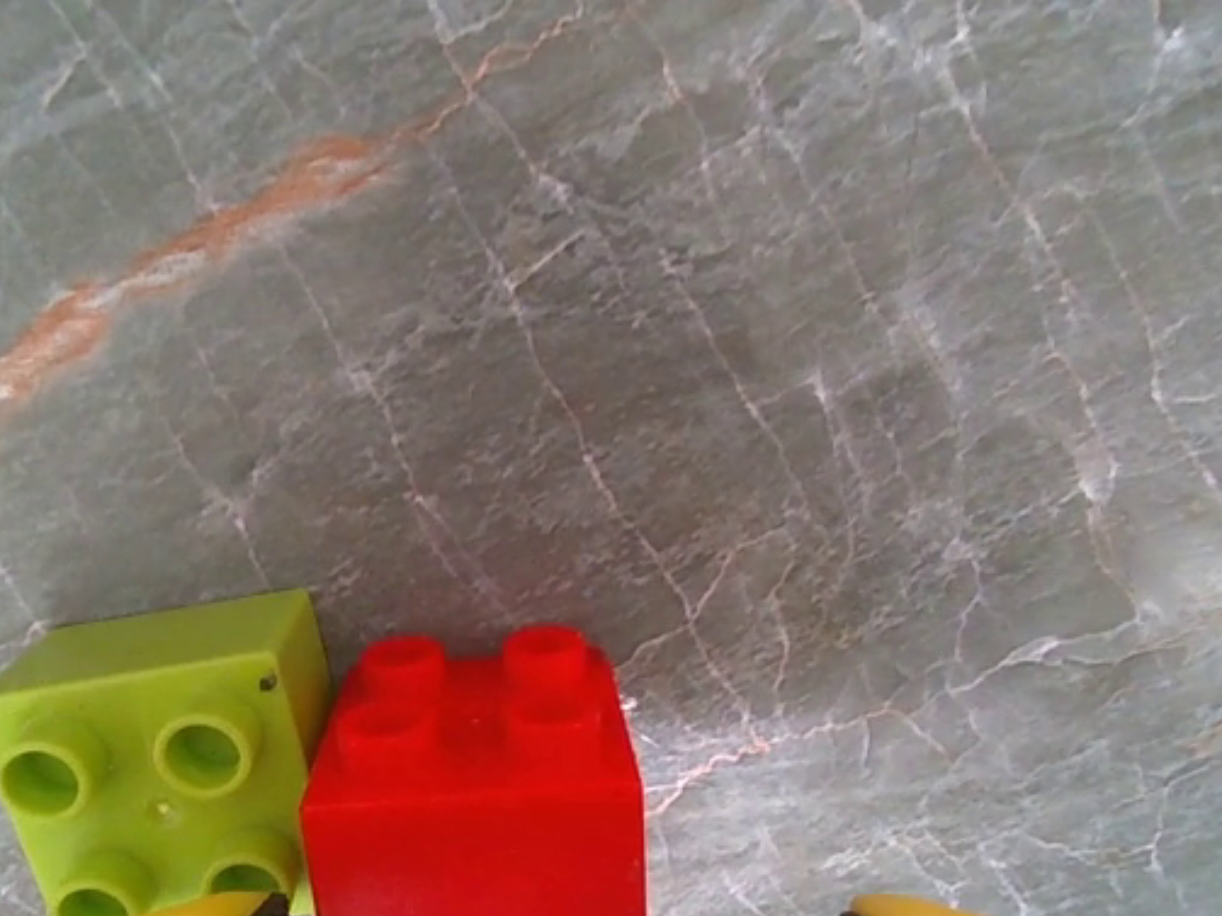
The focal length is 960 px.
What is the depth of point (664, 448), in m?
0.108
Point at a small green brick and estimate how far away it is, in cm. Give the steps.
Location: (149, 742)
Endpoints: (1, 799), (315, 749)
Span in pixels = √((315 − 1)² + (799 − 749)²) = 318 px
Physical span ≈ 3.0 cm
Depth = focal length × physical span ÷ span in pixels = 960 × 3.0 ÷ 318 = 9.1 cm
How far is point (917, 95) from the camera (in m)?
0.097
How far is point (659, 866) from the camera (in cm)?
12.7
